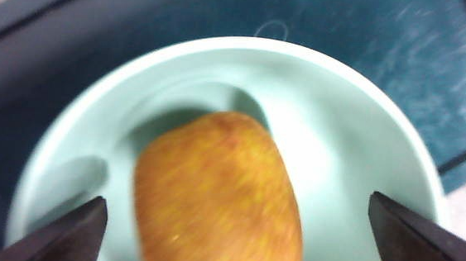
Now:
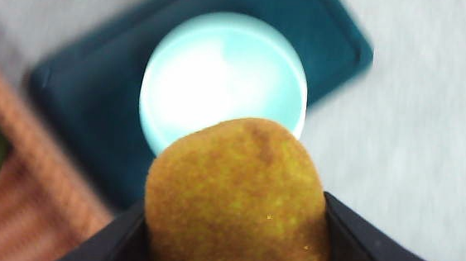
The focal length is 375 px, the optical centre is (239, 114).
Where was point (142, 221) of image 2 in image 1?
on the gripper
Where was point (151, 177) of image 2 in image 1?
moved
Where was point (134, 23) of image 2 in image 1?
[48, 21]
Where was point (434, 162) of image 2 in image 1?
out of view
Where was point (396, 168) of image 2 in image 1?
out of view
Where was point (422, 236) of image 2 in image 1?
out of view
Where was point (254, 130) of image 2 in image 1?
moved
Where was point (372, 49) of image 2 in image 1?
out of view
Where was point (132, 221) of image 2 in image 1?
on the gripper
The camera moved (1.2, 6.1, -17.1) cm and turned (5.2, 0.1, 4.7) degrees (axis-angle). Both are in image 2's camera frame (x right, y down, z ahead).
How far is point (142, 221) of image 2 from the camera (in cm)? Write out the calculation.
In image 1: it moves with the camera, so can't triangulate
Depth by eye ~ 10.3 cm
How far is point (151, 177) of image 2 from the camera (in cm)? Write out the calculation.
In image 1: it moved, so can't triangulate
Depth by eye ~ 10.6 cm
